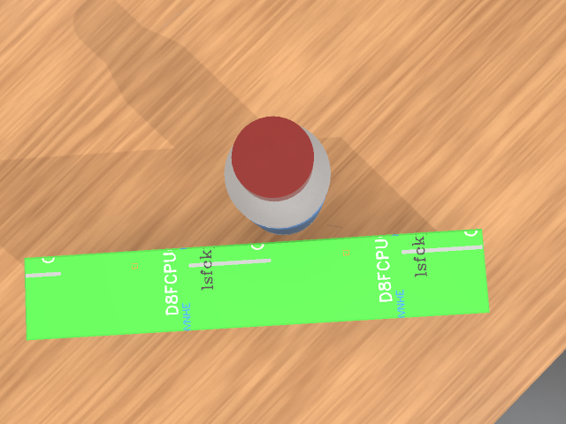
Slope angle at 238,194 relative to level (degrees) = 69°
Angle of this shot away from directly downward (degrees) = 5°
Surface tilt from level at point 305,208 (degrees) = 69°
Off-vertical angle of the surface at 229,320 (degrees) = 90°
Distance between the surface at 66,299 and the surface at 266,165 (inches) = 5 inches
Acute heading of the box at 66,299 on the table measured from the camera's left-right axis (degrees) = 4°
